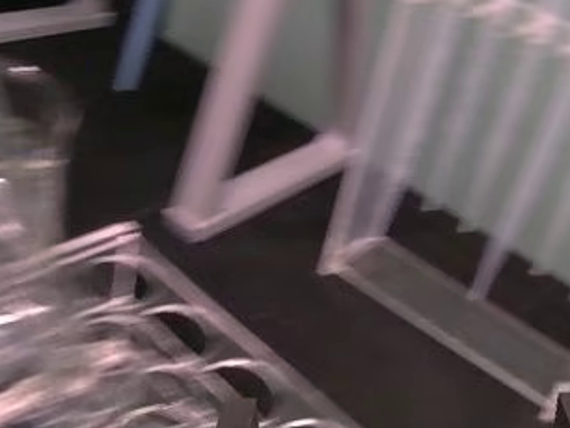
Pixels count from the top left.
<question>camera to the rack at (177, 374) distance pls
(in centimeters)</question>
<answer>Roughly 35 centimeters</answer>
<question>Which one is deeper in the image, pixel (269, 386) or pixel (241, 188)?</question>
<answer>Pixel (241, 188)</answer>
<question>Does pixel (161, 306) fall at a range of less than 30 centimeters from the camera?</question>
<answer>No</answer>
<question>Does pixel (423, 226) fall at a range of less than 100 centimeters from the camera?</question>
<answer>Yes</answer>
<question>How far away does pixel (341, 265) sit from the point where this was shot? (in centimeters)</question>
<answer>Roughly 44 centimeters</answer>
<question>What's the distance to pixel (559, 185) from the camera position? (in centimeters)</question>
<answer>Roughly 78 centimeters</answer>
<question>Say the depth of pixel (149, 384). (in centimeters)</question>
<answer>Roughly 34 centimeters</answer>
